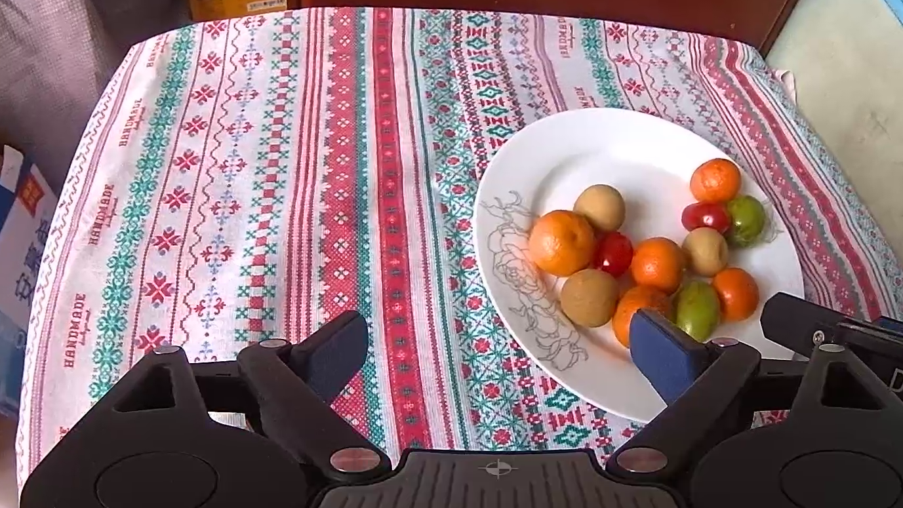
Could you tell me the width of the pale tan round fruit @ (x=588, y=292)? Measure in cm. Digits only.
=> 2.7
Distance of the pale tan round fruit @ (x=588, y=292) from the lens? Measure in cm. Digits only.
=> 21.8
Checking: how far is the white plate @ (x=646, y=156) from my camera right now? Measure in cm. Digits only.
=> 31.0
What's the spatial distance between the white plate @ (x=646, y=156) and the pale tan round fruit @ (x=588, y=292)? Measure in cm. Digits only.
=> 12.8
